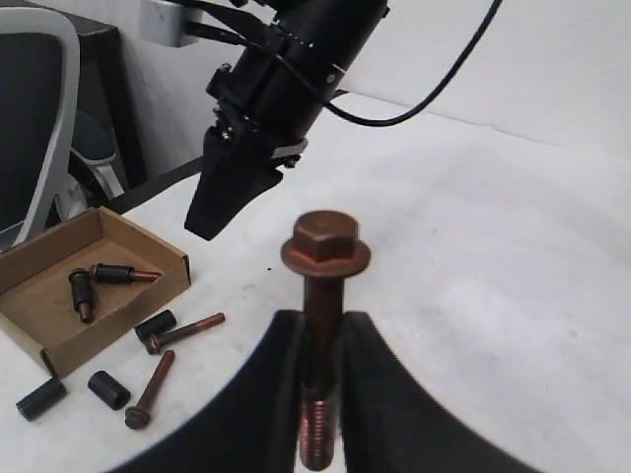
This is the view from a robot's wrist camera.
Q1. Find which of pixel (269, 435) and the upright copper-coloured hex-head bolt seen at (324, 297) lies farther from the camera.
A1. the upright copper-coloured hex-head bolt seen at (324, 297)

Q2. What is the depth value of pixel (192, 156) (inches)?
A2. roughly 56.7 in

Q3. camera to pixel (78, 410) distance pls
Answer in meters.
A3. roughly 0.397 m

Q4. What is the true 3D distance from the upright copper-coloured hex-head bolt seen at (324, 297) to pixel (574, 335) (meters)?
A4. roughly 0.423 m

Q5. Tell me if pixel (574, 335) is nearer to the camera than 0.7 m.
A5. yes

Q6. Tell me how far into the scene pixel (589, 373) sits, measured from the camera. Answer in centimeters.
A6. roughly 41.6 cm

